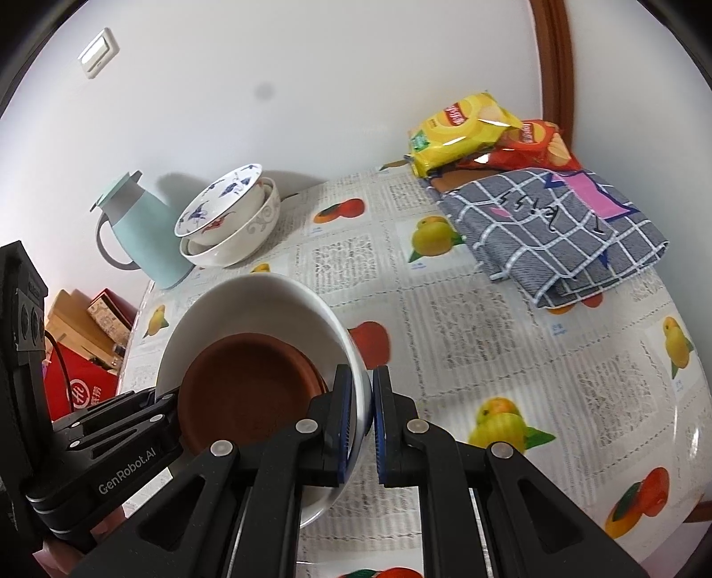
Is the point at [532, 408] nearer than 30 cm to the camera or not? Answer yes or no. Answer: yes
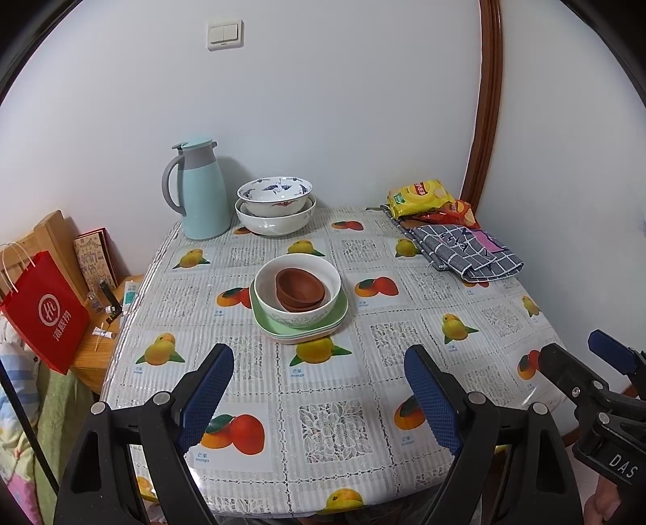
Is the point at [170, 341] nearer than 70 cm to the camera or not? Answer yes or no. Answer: yes
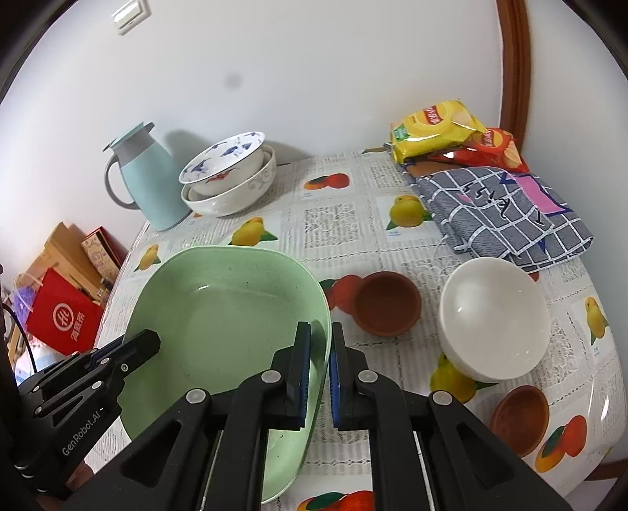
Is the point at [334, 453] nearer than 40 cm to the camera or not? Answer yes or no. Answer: yes
